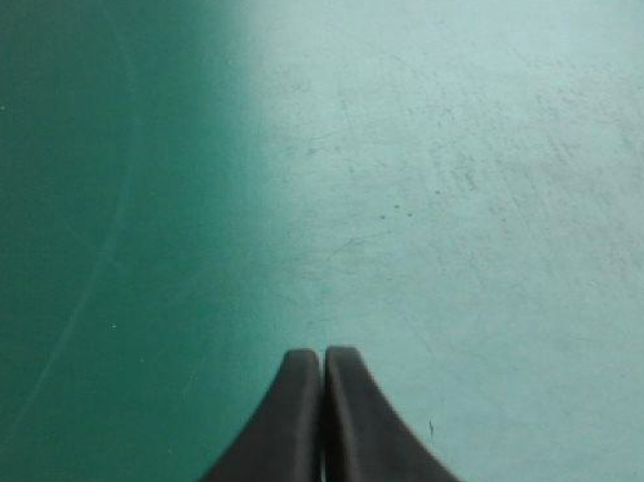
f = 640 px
How far away does the surface at 119,477 sit from the point where this was shot? I need it in m.
=> 0.270 m
what is distance of the surface at 9,342 to the camera
I need it in m.
=> 0.316 m
Checking: how far is the surface at 635,449 from my camera right now? I need it in m.
=> 0.284 m
Of the two, the surface at 489,99 and the surface at 327,223, which one is farther back?
=> The surface at 489,99
What is the distance between the camera and the surface at 583,98? I need it in m.
=> 0.476 m
what's the real distance the surface at 220,53 to the surface at 9,342
I need it in m.
=> 0.289 m
Distance, the surface at 635,449 to the surface at 327,223? I need it in m.
=> 0.192 m
